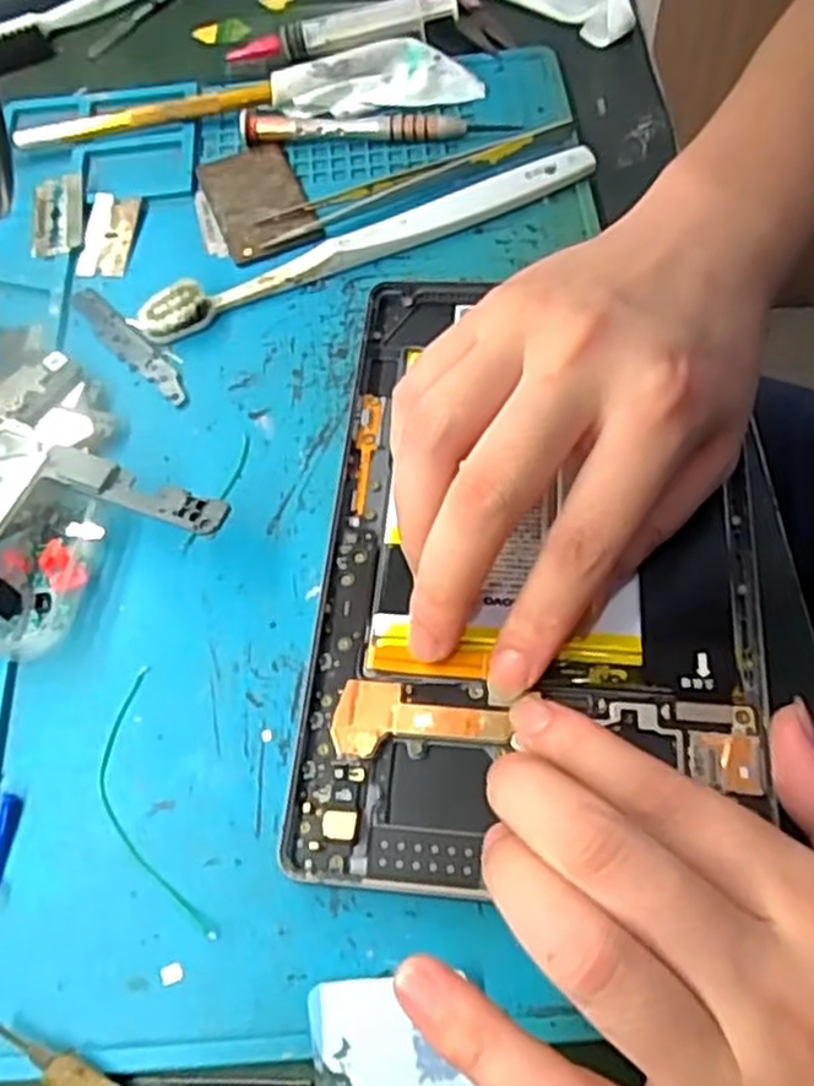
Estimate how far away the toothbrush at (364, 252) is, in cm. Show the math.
Edge pixels: (135, 327), (590, 152)
Actual size across the view ≈ 18.5 cm
Size in pixels = √((590 - 135)² + (327 - 152)²) = 487 px
Focal length ≈ 850 px
Depth = focal length · actual size / size in pixels = 850 · 18.5 / 487 = 32.3 cm
